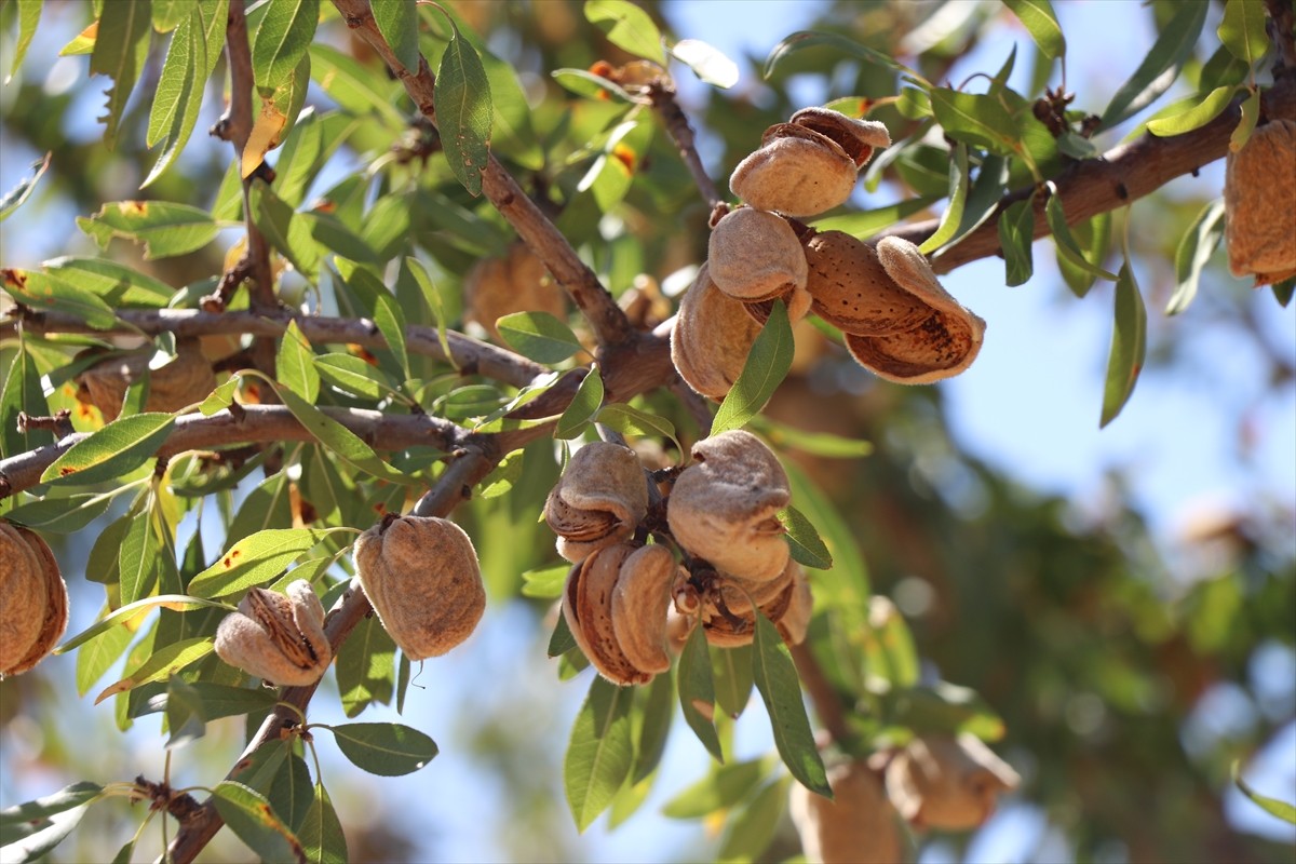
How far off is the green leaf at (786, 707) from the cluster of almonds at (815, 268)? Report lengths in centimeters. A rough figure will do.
11 cm.

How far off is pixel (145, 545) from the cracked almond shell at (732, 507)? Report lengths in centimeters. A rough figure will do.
18 cm.

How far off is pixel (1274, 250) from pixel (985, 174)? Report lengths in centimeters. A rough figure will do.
8 cm.

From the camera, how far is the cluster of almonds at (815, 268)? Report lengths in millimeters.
510 mm.

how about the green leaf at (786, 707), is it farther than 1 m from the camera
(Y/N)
N.

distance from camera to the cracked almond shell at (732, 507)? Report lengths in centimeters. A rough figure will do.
47 cm.

